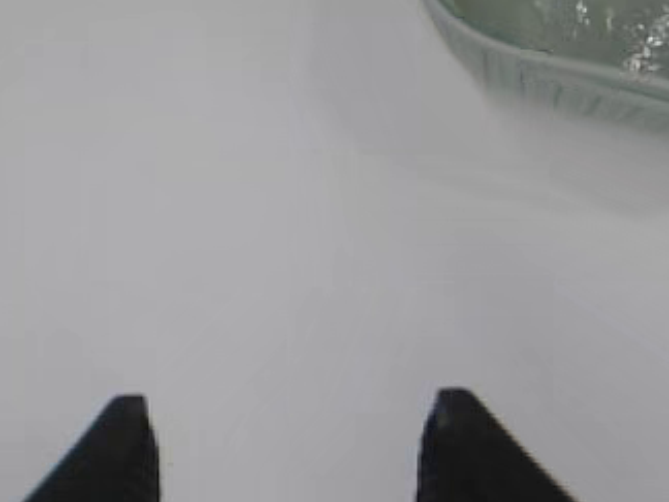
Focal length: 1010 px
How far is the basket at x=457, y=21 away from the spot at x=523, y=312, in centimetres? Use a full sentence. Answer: The actual distance between the basket at x=457, y=21 and the spot at x=523, y=312 is close to 11.9 centimetres.
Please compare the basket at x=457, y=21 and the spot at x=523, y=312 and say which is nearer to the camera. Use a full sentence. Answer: The basket at x=457, y=21 and the spot at x=523, y=312 differ in depth, and the closer of them is the basket at x=457, y=21.
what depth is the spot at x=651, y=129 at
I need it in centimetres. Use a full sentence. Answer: The spot at x=651, y=129 appears at a camera distance of 33.3 centimetres.
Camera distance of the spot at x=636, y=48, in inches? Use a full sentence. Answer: The spot at x=636, y=48 lies at roughly 13.2 inches from the camera.
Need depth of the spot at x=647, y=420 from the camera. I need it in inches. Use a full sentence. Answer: Seen from the camera, the spot at x=647, y=420 lies at a depth of 13.2 inches.
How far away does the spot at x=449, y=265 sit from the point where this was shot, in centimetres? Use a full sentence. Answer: From the lens, the spot at x=449, y=265 is about 34.7 centimetres away.
